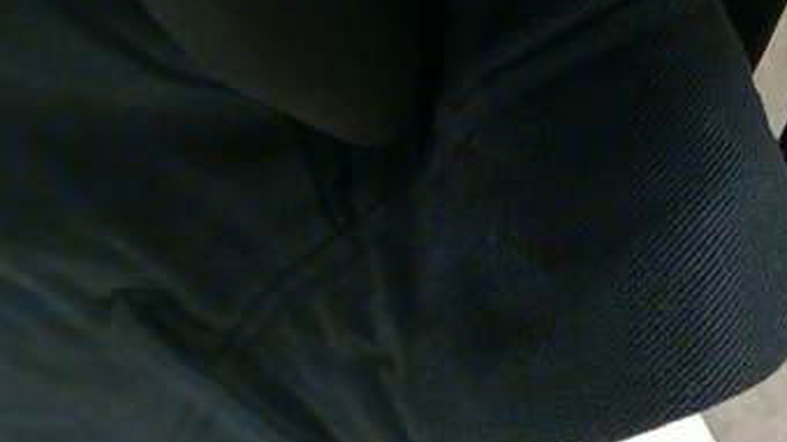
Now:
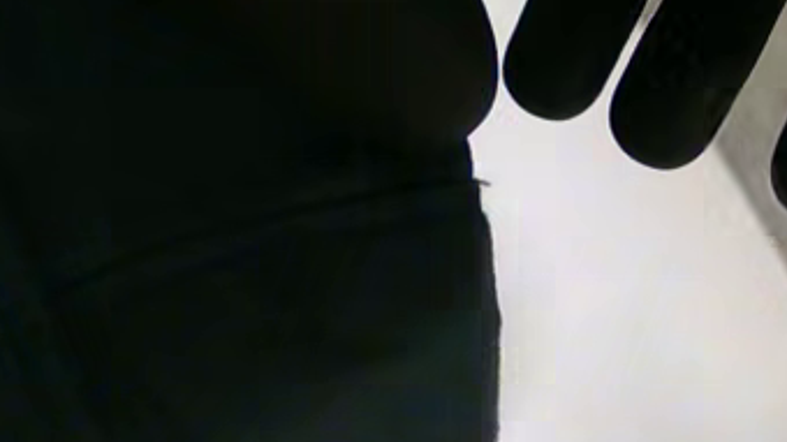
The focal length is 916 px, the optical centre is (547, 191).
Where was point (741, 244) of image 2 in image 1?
[675, 436]
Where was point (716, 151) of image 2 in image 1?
hidden
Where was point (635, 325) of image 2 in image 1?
out of view
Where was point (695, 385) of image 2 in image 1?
out of view
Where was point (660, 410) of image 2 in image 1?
out of view
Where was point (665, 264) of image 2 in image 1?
out of view
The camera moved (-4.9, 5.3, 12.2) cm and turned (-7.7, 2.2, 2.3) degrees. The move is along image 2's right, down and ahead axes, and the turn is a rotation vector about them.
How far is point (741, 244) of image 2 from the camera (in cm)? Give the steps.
Same point in image 1: (675, 436)
Lens distortion: small
Corrected for the turn = (675, 436) rotated by (7.7, -2.2, -2.3) degrees = (643, 303)
Parallax in x = 643 − 741 = -98 px
Pixels from centre = 643 − 547 = 96 px
Depth = (focal length × move right − pixels from centre × move ahead) / parallax = (916 × (-4.9) − 96 × 12.2) / (-98) = (-4488.4 − 1171.2) / (-98) = -5659.6 / (-98) = 57.8 cm
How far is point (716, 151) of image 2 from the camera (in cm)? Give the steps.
Same point in image 1: hidden, so can't triangulate
Depth ≈ 64.7 cm
